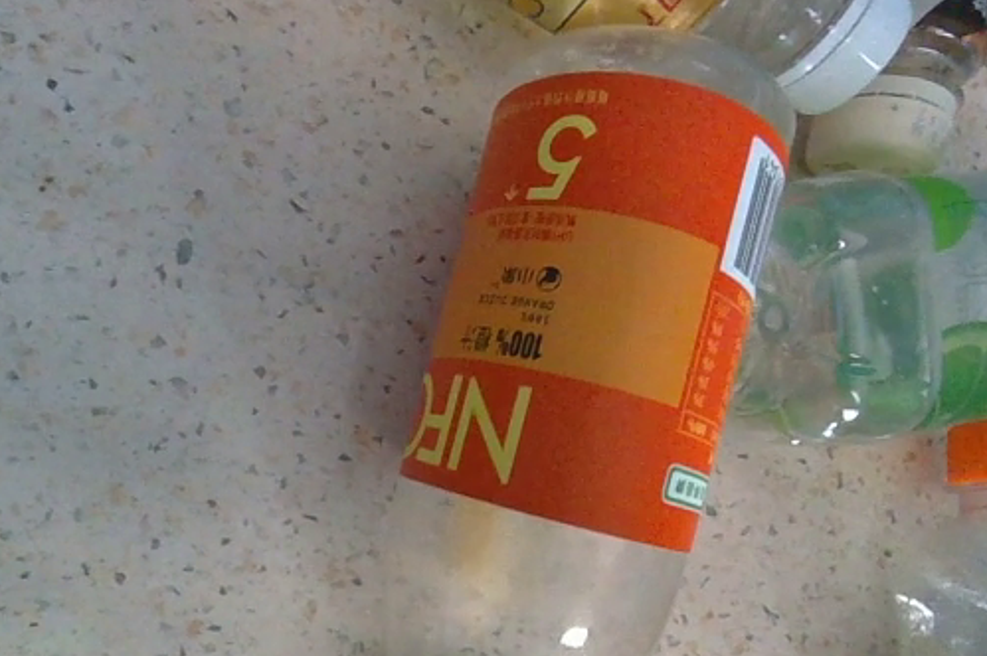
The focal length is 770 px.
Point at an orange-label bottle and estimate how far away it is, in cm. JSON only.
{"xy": [578, 382], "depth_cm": 12.7}
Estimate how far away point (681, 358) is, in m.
0.129
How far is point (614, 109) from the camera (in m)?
0.130
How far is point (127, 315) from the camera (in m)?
0.157
